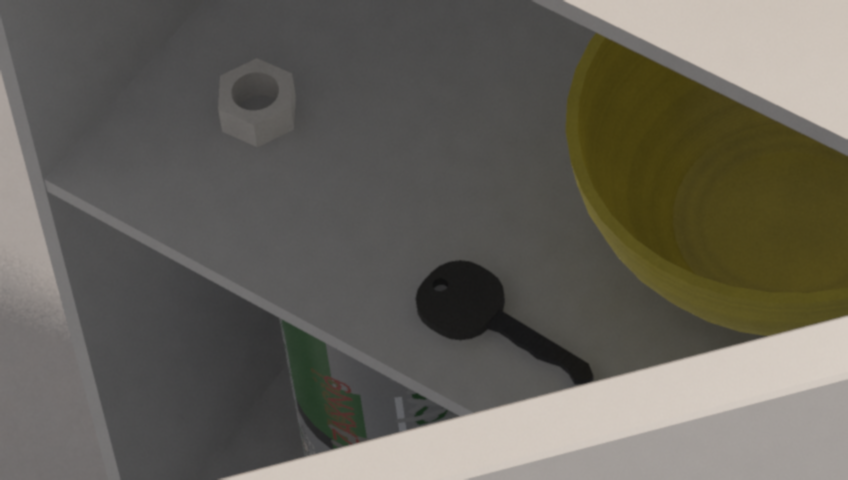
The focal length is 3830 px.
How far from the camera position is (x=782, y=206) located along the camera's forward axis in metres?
0.987

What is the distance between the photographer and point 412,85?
1.024 metres

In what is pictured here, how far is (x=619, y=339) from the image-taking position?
97.2 cm

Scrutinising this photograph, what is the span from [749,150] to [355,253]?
106mm

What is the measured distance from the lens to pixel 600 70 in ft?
3.184

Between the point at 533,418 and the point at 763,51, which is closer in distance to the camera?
the point at 533,418

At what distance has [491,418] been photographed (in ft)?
2.418

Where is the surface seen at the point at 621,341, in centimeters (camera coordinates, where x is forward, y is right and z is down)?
(97.2, 5.0, 2.6)

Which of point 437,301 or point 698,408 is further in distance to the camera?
point 437,301

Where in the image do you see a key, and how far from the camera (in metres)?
[483, 312], 0.976 metres

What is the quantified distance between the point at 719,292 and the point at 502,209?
95 millimetres

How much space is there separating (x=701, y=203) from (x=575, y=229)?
33 mm

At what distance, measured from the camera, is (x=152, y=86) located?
1.030 m

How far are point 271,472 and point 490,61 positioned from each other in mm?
311

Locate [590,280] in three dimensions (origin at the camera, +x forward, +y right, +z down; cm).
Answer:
(98.3, 4.3, 1.0)

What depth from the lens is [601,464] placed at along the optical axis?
2.425ft

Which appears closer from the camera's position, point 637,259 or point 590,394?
point 590,394

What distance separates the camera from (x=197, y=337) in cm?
113.8
